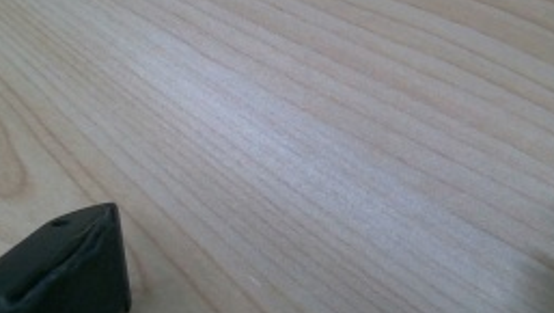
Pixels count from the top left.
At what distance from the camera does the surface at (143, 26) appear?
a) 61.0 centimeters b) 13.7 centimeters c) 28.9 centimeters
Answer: b) 13.7 centimeters
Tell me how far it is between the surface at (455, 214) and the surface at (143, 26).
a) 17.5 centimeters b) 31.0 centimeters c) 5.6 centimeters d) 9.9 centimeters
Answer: d) 9.9 centimeters
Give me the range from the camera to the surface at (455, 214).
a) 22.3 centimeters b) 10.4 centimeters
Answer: b) 10.4 centimeters
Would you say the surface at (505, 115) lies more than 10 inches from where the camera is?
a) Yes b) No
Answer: b) No
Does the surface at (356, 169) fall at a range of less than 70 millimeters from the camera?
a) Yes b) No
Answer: b) No
